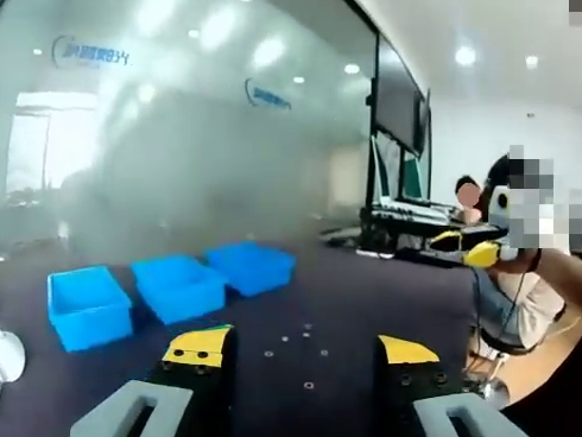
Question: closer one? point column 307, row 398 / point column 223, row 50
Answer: point column 307, row 398

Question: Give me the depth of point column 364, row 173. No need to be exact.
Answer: approximately 60 inches

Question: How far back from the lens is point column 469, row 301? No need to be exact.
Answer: approximately 15 inches

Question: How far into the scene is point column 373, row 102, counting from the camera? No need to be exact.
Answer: approximately 27 inches

